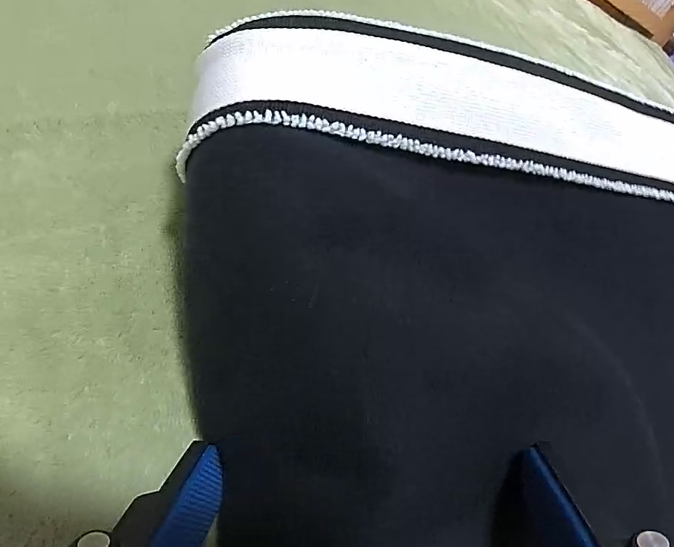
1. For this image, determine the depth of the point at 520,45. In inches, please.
16.4 in
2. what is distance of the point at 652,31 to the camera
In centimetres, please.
101.8 cm
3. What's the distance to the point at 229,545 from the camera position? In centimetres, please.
9.6 cm
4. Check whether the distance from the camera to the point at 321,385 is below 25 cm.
yes
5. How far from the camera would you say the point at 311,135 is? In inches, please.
5.2 in
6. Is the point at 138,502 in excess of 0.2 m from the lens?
no
